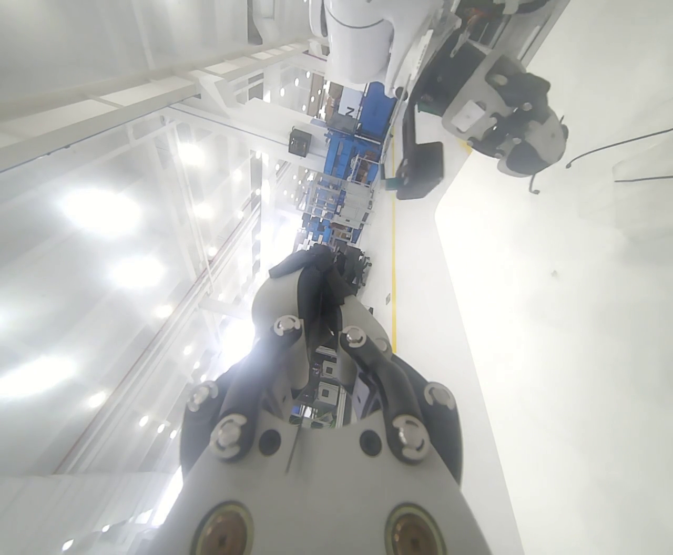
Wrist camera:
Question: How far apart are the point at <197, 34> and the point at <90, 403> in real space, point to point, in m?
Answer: approx 13.22 meters

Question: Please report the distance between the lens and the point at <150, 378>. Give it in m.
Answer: It's about 10.50 meters away.

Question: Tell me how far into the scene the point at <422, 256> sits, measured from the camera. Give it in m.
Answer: Looks like 2.37 meters.

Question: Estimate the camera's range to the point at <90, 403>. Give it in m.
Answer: That's 8.84 meters.

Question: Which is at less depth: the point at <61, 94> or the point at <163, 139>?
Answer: The point at <61, 94> is in front.

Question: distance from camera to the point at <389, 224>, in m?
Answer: Approximately 4.08 meters.

